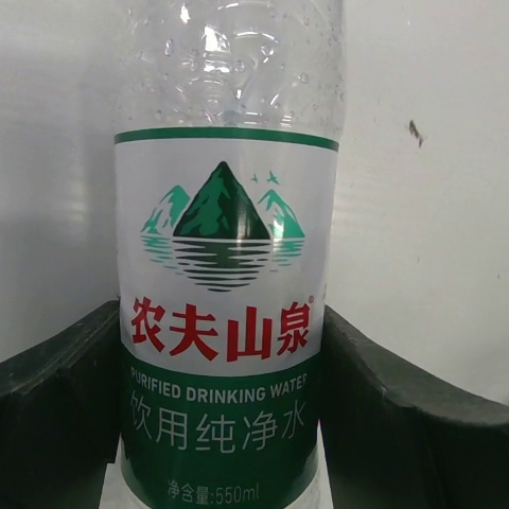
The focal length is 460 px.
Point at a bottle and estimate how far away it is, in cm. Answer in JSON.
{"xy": [231, 94], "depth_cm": 9.7}
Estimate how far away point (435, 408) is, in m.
0.07
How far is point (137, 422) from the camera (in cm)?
11.2
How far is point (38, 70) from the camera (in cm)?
13.4
